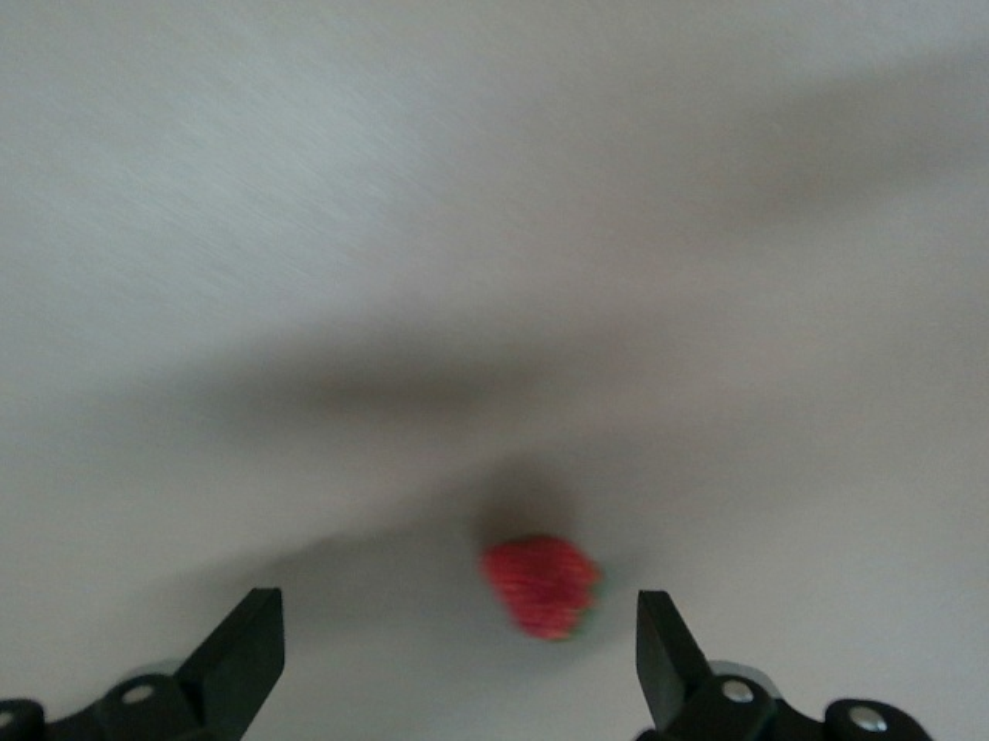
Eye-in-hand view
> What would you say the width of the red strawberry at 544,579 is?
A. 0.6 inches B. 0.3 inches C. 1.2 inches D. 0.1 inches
C
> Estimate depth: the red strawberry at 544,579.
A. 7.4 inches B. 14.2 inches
A
